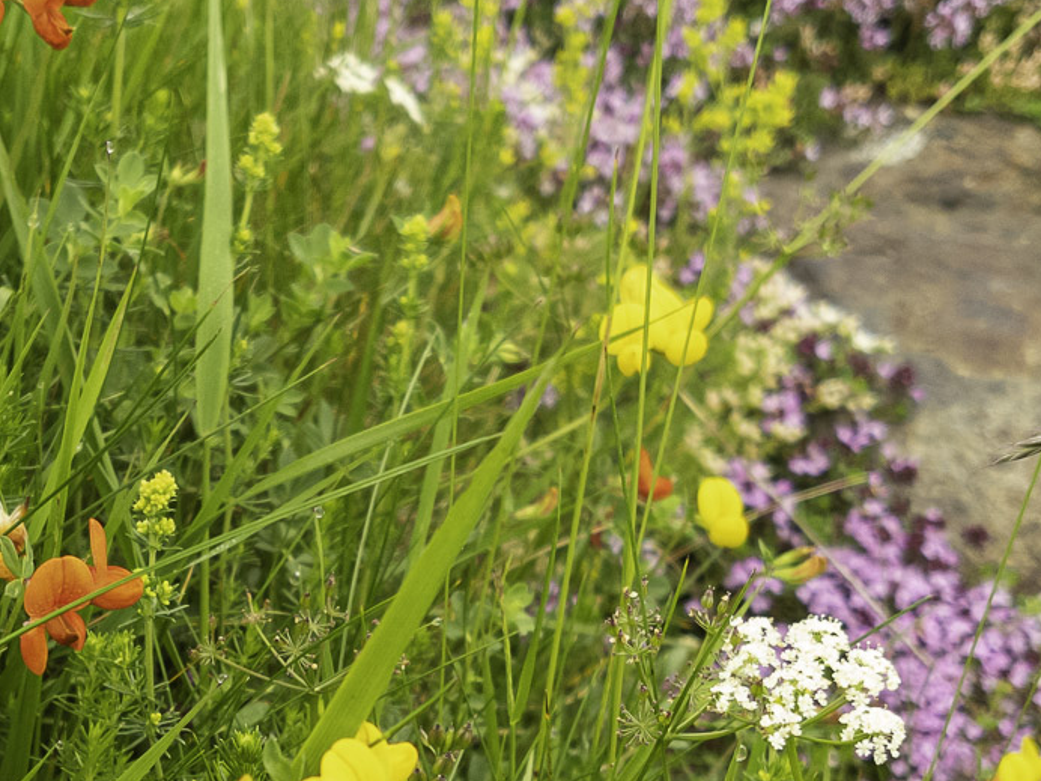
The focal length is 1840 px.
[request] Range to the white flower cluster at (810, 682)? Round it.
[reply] 10 in
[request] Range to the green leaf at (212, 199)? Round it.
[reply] 12 in
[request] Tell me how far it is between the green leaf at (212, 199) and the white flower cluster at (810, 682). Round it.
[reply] 5 in
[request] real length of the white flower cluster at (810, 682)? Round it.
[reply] 1 in
